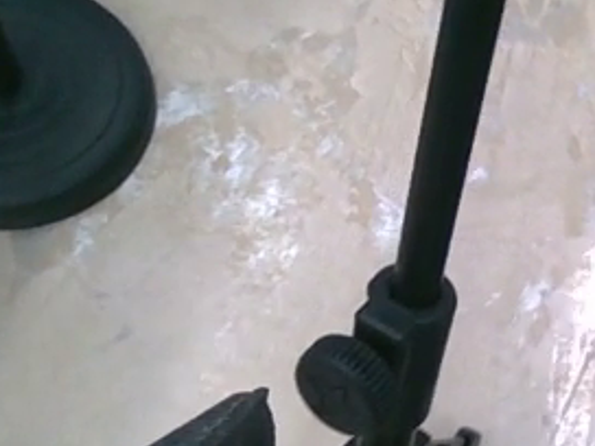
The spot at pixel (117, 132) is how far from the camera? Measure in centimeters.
40.3
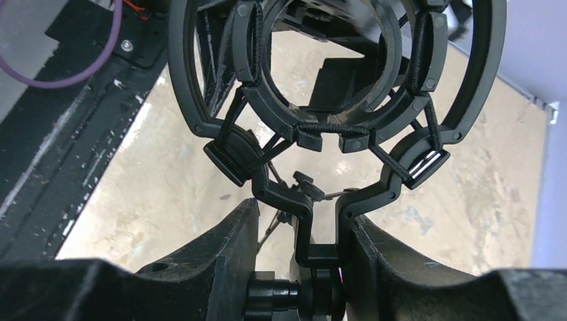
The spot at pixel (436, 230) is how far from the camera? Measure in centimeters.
52.4
